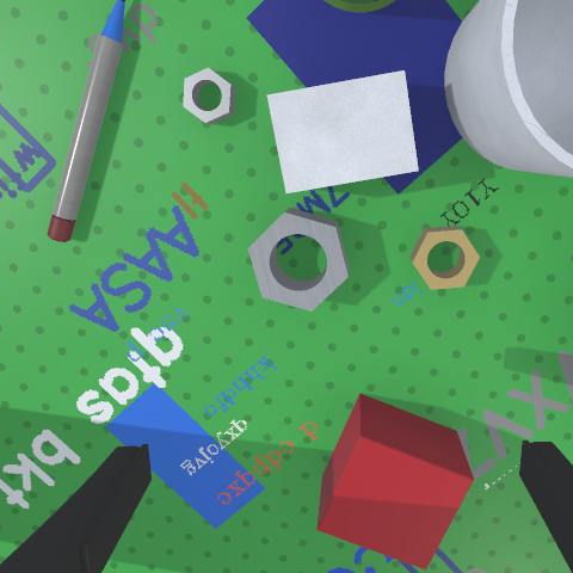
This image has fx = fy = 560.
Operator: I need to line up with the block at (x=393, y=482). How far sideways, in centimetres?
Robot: right 2.3
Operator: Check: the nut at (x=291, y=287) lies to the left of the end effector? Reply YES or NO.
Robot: YES
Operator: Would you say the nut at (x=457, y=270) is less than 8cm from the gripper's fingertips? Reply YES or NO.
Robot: NO
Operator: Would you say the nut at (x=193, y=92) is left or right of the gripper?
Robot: left
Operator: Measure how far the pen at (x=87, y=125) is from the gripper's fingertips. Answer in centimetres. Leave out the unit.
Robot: 18.2
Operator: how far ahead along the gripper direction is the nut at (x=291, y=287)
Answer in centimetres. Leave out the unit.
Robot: 11.4
